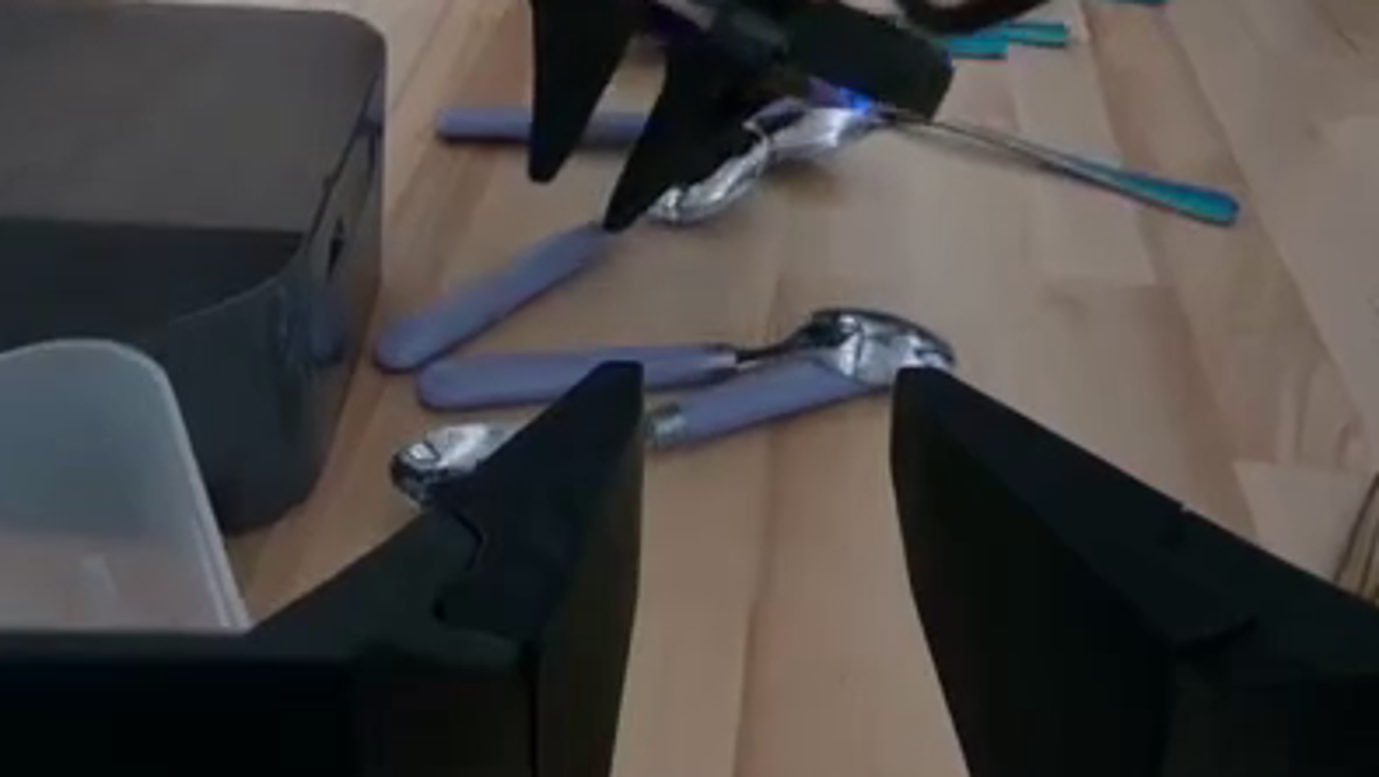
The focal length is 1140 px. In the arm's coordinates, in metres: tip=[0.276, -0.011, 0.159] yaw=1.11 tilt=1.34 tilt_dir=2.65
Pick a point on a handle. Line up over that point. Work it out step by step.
Handle: pixel (456, 320)
Spot straight below the gripper: below the picture
Error right in the picture ≈ -0.067 m
Error up in the picture ≈ 0.201 m
Picture right, in the arm's axes = (cos(yaw), sin(yaw)) = (cos(1.11), sin(1.11)) = (0.445, 0.896)
Picture up, in the arm's axes = (-sin(yaw), cos(yaw)) = (-0.896, 0.445)
Move = error right × picture right + error up × picture up = -0.067 × (0.445, 0.896) + 0.201 × (-0.896, 0.445) = (-0.210, 0.029) m
Goal = tip + move = (0.276, -0.011) + (-0.210, 0.029) = (0.066, 0.018) m
Length of the move = √((-0.210)² + 0.029²) = 0.212 m
Lined up already (within 0.02 m)? 0.212 ≥ 0.02, so no
